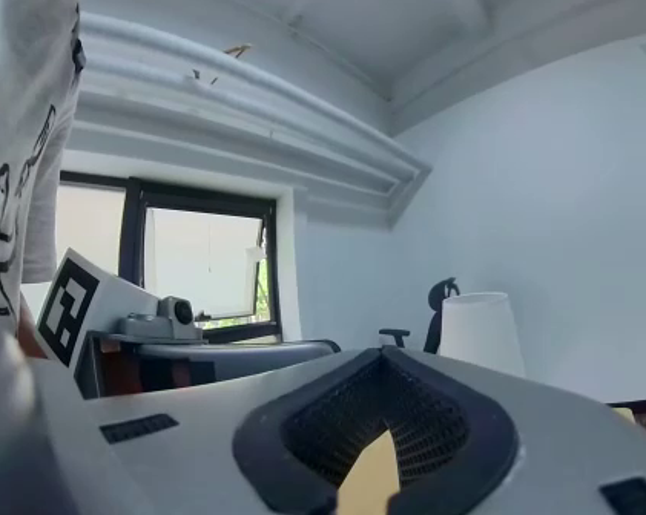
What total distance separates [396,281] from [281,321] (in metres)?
1.031

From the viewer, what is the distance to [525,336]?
3.604 feet

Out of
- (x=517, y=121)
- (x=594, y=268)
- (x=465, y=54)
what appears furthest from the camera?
(x=465, y=54)

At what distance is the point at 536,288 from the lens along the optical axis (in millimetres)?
1051

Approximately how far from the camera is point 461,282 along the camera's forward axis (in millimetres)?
1491

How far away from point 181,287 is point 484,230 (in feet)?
6.896

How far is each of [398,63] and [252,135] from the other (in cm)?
178.7

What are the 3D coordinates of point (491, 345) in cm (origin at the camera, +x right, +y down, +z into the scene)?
(23.4, 13.5, 26.9)

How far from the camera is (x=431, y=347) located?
1.108m

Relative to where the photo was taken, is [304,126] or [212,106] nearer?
[212,106]

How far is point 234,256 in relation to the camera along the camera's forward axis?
1.712 meters

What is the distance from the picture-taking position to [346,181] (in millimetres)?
1794

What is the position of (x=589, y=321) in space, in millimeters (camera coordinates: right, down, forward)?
(1472, 427, 769)

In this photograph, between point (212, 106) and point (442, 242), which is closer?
point (212, 106)

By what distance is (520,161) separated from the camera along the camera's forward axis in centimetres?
108.2

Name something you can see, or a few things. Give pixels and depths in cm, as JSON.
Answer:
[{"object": "lamp shade", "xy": [481, 331], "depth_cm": 27.9}]

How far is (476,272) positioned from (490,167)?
0.763 meters

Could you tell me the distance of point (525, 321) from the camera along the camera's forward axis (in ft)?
3.622
